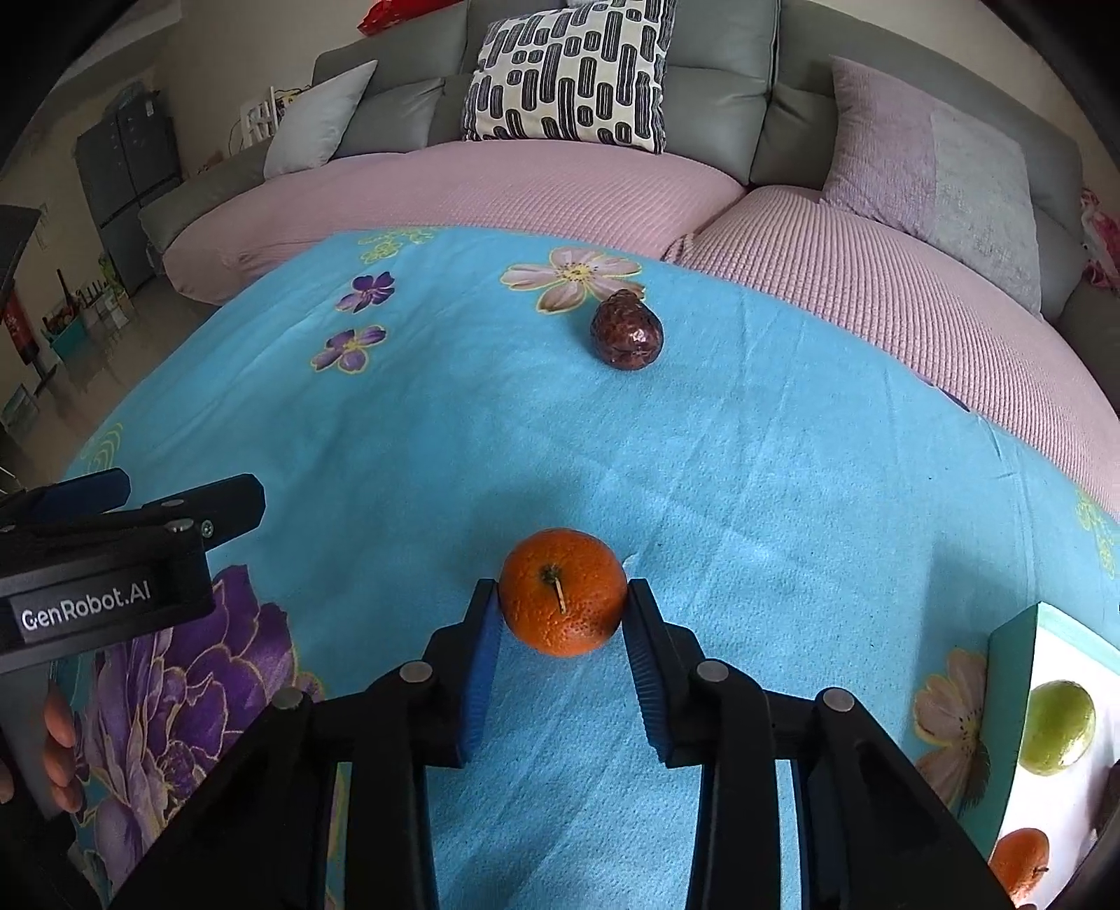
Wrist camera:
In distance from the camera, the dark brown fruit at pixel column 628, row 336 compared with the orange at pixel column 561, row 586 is farther.
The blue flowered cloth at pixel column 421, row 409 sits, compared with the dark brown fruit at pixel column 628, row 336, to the left in the photo.
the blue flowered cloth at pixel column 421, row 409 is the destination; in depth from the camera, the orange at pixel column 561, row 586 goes farther
